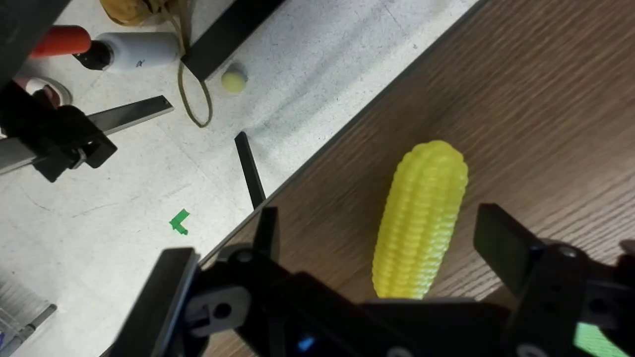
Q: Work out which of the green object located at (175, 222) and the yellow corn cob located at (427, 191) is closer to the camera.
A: yellow corn cob
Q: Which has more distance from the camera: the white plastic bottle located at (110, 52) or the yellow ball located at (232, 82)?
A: yellow ball
